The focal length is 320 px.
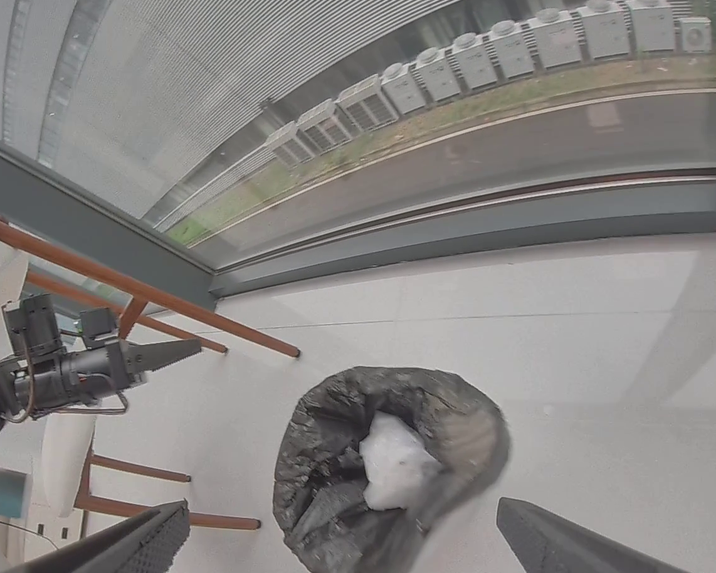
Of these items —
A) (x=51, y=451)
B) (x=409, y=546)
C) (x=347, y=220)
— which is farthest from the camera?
(x=347, y=220)

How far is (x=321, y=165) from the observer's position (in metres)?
0.666

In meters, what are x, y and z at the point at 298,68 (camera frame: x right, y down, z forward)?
(-0.087, -0.344, 0.467)

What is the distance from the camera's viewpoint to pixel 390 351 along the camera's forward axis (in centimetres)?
63.6

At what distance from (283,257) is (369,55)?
0.626m

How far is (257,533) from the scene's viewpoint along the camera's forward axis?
585 millimetres

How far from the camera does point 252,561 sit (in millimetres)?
549

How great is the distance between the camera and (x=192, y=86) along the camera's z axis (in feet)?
1.654

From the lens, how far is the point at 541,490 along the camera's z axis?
0.370 metres

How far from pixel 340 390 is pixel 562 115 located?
0.523 meters

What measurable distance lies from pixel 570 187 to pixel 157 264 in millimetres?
1150

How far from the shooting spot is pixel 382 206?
74.7cm

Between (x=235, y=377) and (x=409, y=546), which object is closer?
(x=409, y=546)

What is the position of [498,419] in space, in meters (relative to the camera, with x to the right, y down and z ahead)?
(0.129, 0.116, 0.266)

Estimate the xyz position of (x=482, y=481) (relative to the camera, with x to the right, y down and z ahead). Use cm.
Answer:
(11.1, 16.3, 23.9)

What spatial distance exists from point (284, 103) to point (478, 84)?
313 mm

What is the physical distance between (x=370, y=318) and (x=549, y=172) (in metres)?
0.459

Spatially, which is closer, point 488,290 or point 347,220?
point 488,290

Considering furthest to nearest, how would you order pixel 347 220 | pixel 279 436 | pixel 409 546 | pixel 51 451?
pixel 347 220 → pixel 279 436 → pixel 51 451 → pixel 409 546

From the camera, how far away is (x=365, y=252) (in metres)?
0.750

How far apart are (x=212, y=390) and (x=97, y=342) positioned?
2.464 ft

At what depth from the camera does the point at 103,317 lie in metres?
0.282
